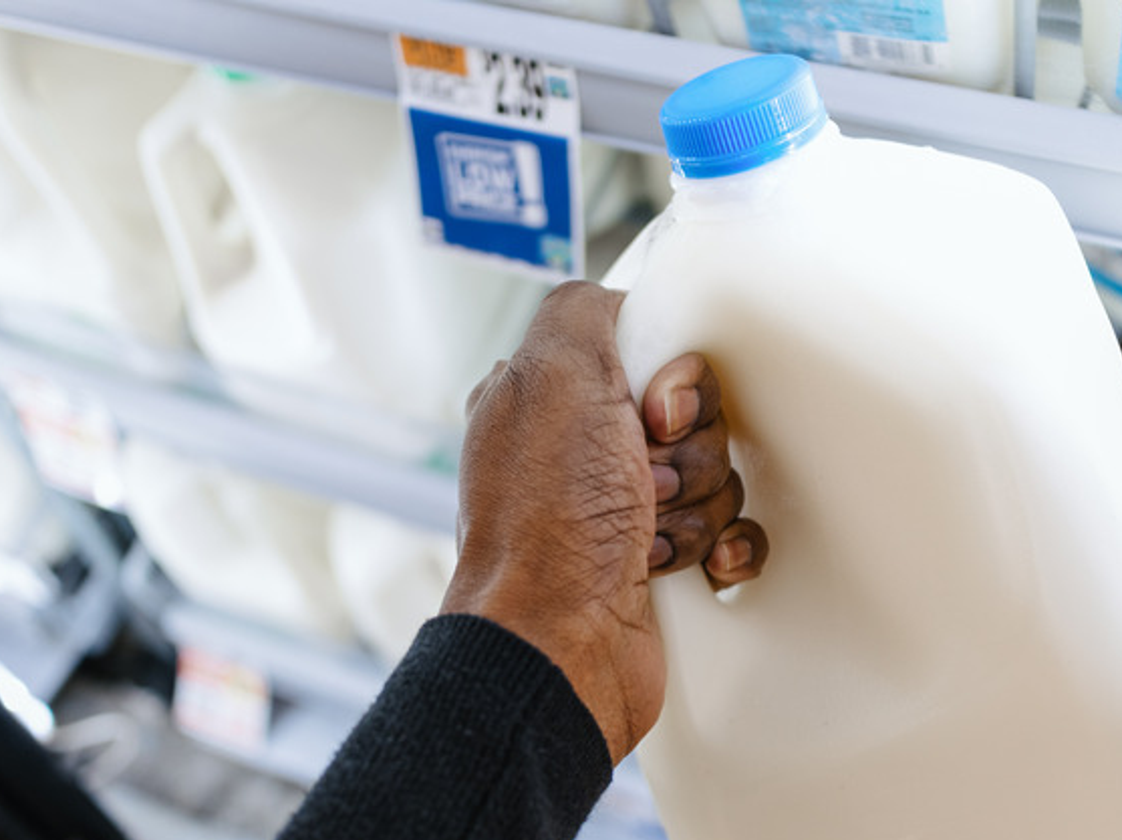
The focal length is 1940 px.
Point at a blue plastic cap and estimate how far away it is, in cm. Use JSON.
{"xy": [742, 115], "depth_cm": 51.6}
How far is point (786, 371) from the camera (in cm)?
54.0
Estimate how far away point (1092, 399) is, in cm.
53.8
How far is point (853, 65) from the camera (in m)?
0.586
